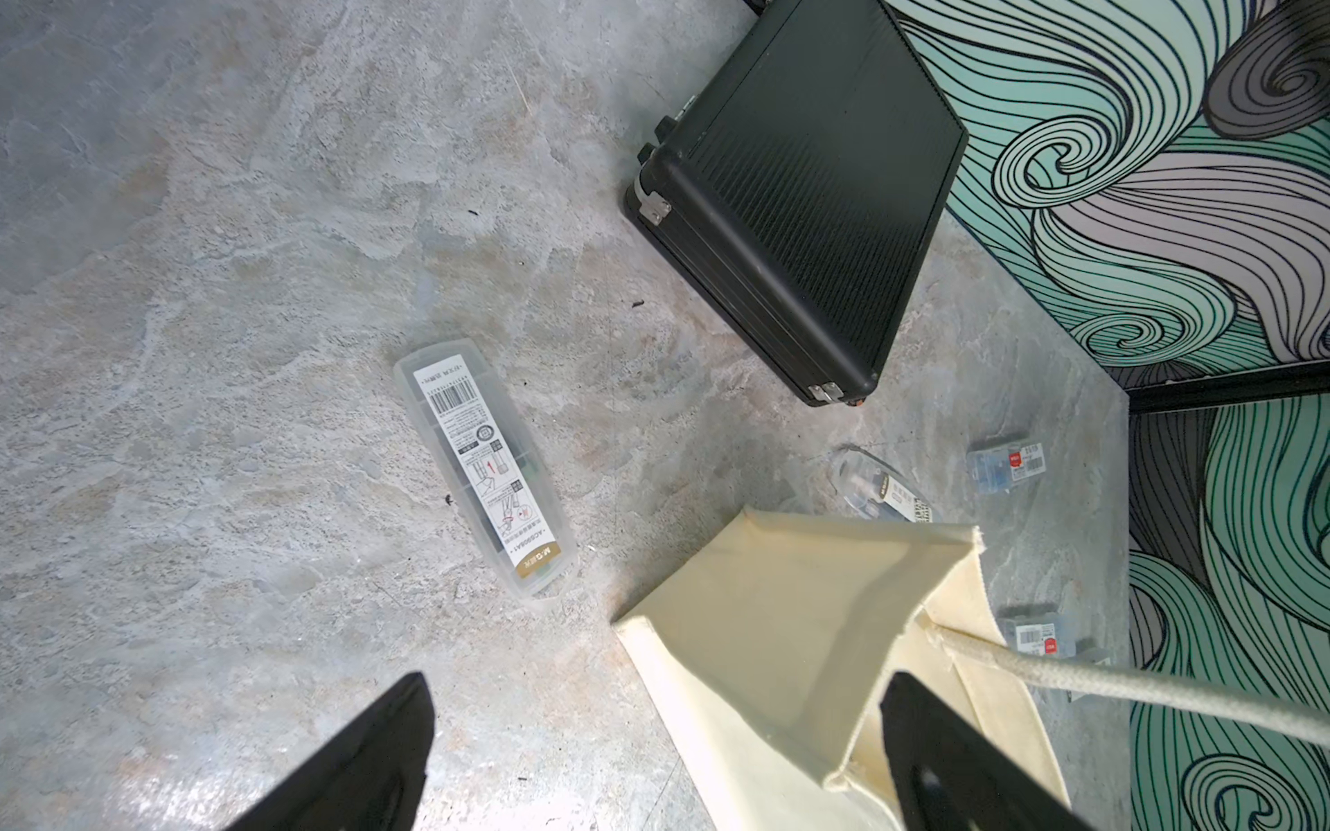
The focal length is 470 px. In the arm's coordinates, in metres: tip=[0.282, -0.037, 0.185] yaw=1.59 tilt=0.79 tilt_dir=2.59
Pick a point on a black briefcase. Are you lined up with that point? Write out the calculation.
Black briefcase: at (787, 194)
Going straight down, the gripper lands at: (502, 581)
Offset right in the image ≈ 0.161 m
Offset up in the image ≈ 0.226 m
Image right, in the arm's axes = (cos(yaw), sin(yaw)) = (cos(1.59), sin(1.59)) = (-0.019, 1.000)
Image up, in the arm's axes = (-sin(yaw), cos(yaw)) = (-1.000, -0.019)
Move = offset right × image right + offset up × image up = 0.161 × (-0.019, 1.000) + 0.226 × (-1.000, -0.019) = (-0.229, 0.157) m
New position = tip + move = (0.282, -0.037) + (-0.229, 0.157) = (0.053, 0.120) m
Length of the move = √((-0.229)² + 0.157²) = 0.278 m
Lined up (within 0.02 m)? 0.278 ≥ 0.02, so no
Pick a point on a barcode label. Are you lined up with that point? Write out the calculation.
Barcode label: at (459, 393)
Going straight down, the gripper lands at: (502, 581)
Offset right in the image ≈ -0.026 m
Offset up in the image ≈ 0.089 m
Image right, in the arm's axes = (cos(yaw), sin(yaw)) = (cos(1.59), sin(1.59)) = (-0.019, 1.000)
Image up, in the arm's axes = (-sin(yaw), cos(yaw)) = (-1.000, -0.019)
Move = offset right × image right + offset up × image up = -0.026 × (-0.019, 1.000) + 0.089 × (-1.000, -0.019) = (-0.089, -0.028) m
New position = tip + move = (0.282, -0.037) + (-0.089, -0.028) = (0.193, -0.065) m
Length of the move = √((-0.089)² + (-0.028)²) = 0.093 m
Lined up (within 0.02 m)? 0.093 ≥ 0.02, so no
